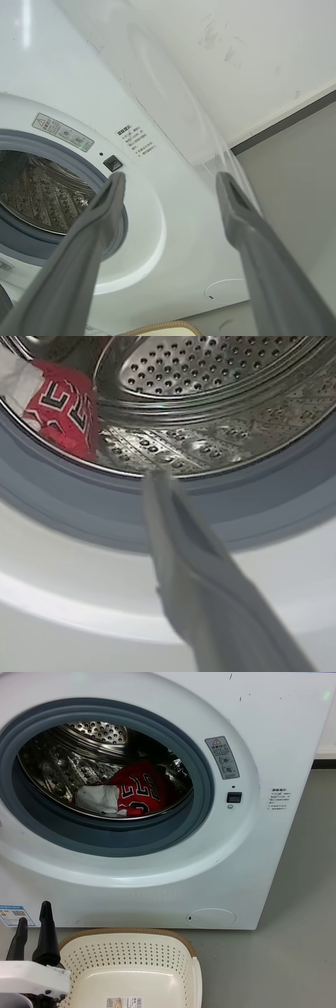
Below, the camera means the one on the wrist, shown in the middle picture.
**Question:** Now determine: the jersey at [63, 408] or the surface at [149, 421], which is farther from the camera?
**Answer:** The surface at [149, 421].

**Question:** Camera distance of the surface at [235, 510]?
**Answer:** 407 millimetres.

**Question:** Depth reading at the surface at [6, 512]?
**Answer:** 397 millimetres.

**Question:** Work out how far the surface at [81, 567] is from the jersey at [63, 408].
**Answer:** 183 millimetres.

